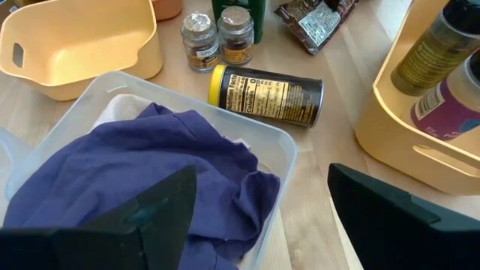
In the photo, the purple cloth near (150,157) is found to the left of the gripper.
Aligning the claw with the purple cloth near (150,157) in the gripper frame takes 7.5 centimeters left and 2.2 centimeters down.
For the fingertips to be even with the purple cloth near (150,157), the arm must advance 6.7 centimeters.
